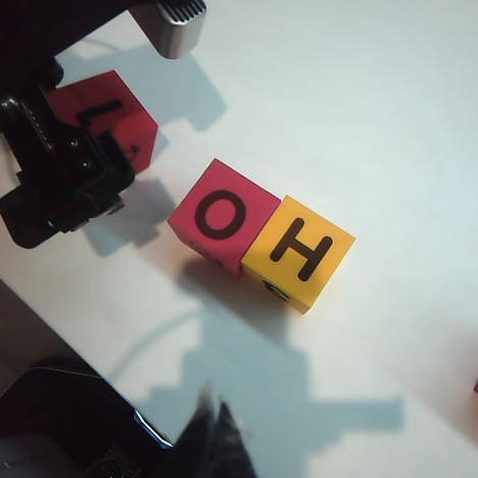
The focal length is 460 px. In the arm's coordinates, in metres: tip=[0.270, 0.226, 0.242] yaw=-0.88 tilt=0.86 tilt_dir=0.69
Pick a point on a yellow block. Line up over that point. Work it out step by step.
Yellow block: pixel (296, 252)
Going straight down, the gripper lands at: (246, 391)
Offset right in the image ≈ 0.029 m
Offset up in the image ≈ 0.079 m
Image right, in the arm's axes = (cos(yaw), sin(yaw)) = (cos(-0.88), sin(-0.88)) = (0.637, -0.771)
Image up, in the arm's axes = (-sin(yaw), cos(yaw)) = (0.771, 0.637)
Move = offset right × image right + offset up × image up = 0.029 × (0.637, -0.771) + 0.079 × (0.771, 0.637) = (0.079, 0.028) m
Goal = tip + move = (0.270, 0.226) + (0.079, 0.028) = (0.349, 0.254) m
Distance to move = √(0.079² + 0.028²) = 0.084 m
Already lined up (within 0.02 m)? 0.084 ≥ 0.02, so no
